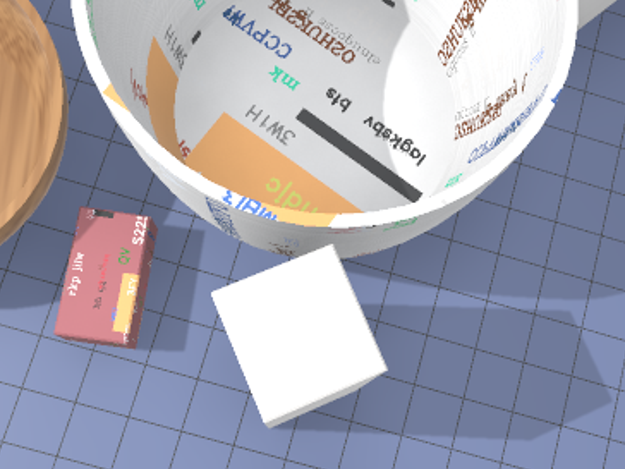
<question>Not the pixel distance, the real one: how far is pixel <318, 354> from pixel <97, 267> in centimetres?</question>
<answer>12</answer>
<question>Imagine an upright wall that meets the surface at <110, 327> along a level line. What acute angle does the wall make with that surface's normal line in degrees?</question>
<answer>0</answer>
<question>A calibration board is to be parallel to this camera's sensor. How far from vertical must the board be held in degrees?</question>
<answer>75</answer>
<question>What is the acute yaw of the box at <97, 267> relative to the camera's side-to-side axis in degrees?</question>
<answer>82</answer>
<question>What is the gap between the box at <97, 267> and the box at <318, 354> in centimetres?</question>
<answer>4</answer>
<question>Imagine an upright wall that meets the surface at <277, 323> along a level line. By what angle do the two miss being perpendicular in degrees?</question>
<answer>0</answer>
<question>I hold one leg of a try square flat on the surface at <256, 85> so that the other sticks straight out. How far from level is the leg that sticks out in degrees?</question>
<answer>90</answer>
